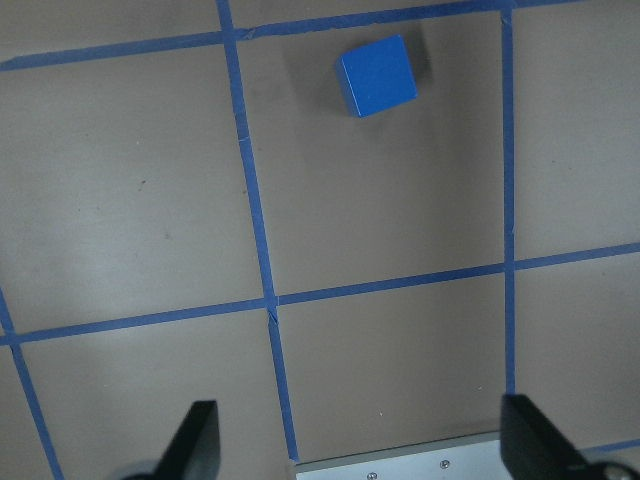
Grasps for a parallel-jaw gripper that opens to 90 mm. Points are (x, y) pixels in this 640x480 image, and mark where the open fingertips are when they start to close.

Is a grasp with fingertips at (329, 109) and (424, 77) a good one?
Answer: Yes

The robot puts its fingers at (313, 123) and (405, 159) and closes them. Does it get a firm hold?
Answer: No

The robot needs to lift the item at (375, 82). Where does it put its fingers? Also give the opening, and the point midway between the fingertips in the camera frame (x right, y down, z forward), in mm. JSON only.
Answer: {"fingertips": [[332, 93], [413, 64]], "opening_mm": 71, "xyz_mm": [39, -131, 385]}

